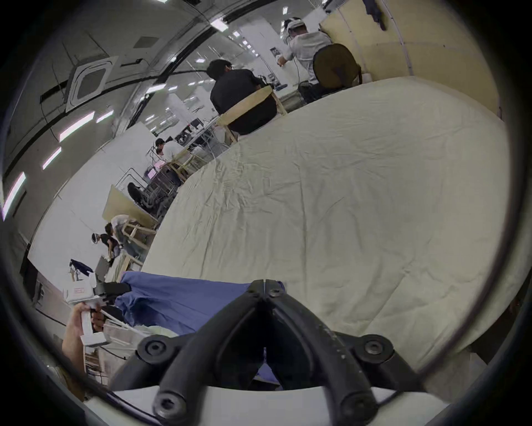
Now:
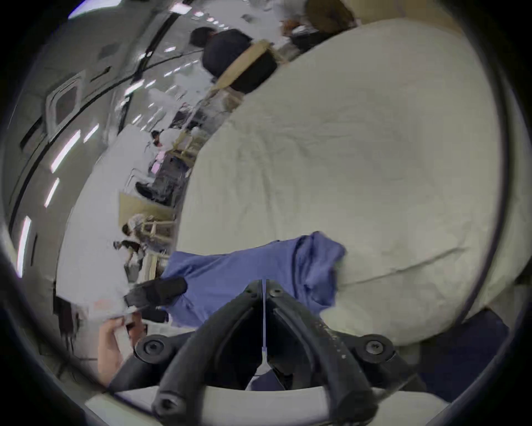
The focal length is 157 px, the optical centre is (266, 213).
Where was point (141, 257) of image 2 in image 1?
[114, 255]
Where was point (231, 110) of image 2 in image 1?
[229, 144]
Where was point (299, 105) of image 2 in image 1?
[258, 170]
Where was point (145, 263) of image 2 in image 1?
[117, 263]
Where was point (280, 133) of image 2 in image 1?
[235, 193]
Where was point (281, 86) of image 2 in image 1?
[259, 142]
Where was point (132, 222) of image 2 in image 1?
[115, 220]
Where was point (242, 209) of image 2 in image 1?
[193, 247]
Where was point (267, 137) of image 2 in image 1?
[227, 193]
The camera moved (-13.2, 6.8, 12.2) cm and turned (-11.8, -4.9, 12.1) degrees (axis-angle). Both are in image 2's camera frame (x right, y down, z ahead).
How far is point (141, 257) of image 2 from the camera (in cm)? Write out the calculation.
In image 1: (114, 255)
Lens distortion: too large to triangulate
Depth by eye ≈ 296.2 cm
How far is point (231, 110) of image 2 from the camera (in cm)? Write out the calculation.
In image 1: (229, 144)
Lens distortion: too large to triangulate
Depth by eye ≈ 169.1 cm
